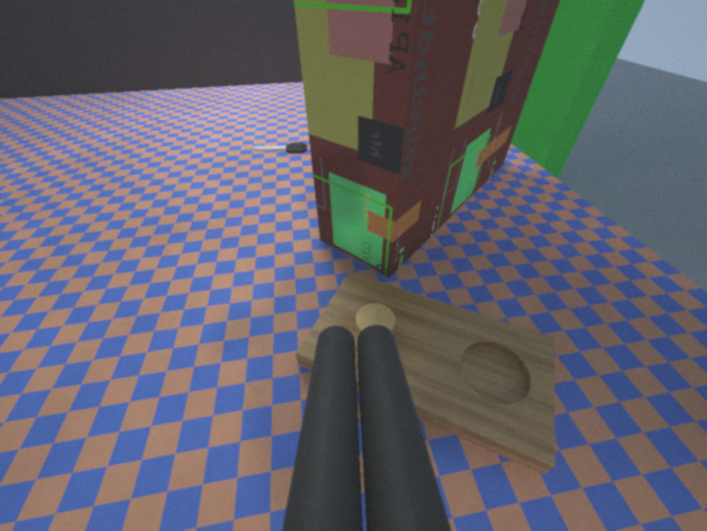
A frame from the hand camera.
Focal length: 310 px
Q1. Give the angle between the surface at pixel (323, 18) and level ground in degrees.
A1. 90

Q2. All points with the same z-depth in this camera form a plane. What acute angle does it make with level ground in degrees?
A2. 46

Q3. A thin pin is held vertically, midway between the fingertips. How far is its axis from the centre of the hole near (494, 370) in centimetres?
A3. 6

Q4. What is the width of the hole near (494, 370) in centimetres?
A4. 3

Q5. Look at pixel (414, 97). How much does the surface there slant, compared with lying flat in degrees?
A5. 90

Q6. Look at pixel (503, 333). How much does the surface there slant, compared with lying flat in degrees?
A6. 0

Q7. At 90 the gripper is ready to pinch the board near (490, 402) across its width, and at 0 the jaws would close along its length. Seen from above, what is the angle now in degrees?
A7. 26

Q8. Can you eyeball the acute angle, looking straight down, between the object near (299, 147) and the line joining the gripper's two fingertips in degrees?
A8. 2

